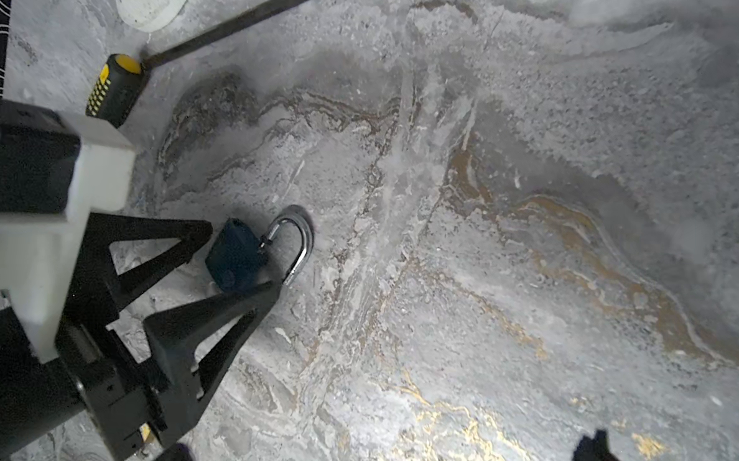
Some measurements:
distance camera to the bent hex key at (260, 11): 27.8 cm
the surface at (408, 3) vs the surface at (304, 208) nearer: the surface at (408, 3)
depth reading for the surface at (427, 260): 20.4 cm
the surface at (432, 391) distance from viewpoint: 19.9 cm
